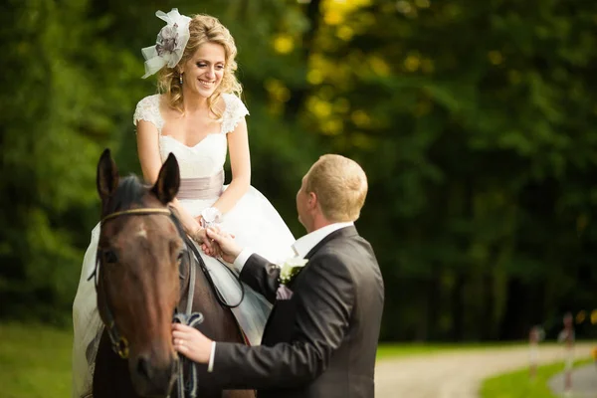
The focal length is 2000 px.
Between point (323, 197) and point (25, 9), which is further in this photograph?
point (25, 9)

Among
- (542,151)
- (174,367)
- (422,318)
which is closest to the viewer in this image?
(174,367)

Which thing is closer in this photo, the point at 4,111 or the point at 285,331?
the point at 285,331

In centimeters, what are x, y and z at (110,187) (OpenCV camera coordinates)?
(-70, -4, 751)

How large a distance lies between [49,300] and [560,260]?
718 inches

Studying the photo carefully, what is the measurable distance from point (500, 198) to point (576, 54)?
687cm

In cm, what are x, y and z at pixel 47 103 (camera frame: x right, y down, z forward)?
(-500, -189, 3984)

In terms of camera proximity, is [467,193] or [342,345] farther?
[467,193]

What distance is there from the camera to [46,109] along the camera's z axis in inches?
1569

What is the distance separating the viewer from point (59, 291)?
4097cm

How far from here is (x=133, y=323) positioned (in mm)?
6945

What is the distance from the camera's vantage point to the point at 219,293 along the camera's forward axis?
9.09 meters

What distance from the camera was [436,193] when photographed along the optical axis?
59219mm

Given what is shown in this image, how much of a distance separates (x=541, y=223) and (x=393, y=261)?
4.39 meters

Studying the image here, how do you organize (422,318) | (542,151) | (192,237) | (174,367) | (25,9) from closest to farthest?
1. (174,367)
2. (192,237)
3. (25,9)
4. (542,151)
5. (422,318)

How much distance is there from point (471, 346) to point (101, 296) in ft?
133

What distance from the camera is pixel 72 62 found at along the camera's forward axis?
43.6 m

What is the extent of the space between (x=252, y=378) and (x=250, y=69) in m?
43.7

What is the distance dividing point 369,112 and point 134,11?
10.0m

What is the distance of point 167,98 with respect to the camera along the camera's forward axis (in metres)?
10.3

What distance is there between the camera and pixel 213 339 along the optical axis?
28.6ft

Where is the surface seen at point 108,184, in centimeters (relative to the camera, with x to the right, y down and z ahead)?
(-71, -5, 750)

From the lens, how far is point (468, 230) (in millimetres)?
55750
